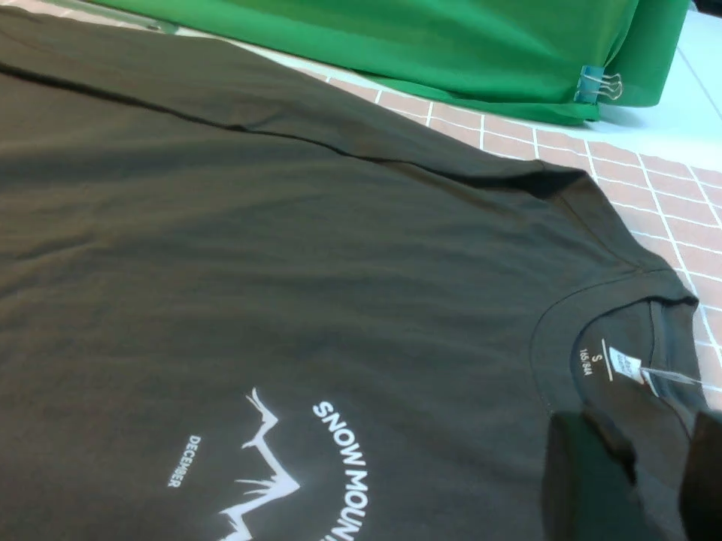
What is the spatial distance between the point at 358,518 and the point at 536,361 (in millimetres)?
144

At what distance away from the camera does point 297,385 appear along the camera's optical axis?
1.037ft

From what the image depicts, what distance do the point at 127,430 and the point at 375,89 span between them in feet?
1.517

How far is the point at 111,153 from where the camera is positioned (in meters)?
0.446

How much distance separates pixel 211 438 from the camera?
284 mm

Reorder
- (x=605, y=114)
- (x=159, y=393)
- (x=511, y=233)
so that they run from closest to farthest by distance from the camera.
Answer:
(x=159, y=393) → (x=511, y=233) → (x=605, y=114)

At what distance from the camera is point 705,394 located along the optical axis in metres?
0.369

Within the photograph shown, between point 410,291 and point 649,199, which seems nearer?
point 410,291

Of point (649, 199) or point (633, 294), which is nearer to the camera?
point (633, 294)

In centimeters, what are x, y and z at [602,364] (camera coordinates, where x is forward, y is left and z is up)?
(37.2, -13.3, -5.2)

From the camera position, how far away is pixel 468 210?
1.582ft

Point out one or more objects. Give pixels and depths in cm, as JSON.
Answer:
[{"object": "collar", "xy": [611, 300], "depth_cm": 42.0}]

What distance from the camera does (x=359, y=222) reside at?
1.451ft

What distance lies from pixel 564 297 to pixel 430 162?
16.6 cm

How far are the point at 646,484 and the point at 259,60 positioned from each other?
19.16 inches

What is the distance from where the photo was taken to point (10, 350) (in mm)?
304

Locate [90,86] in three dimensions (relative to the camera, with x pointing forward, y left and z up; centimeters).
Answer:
(51.2, 19.6, 13.4)

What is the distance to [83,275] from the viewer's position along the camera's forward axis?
1.155 feet
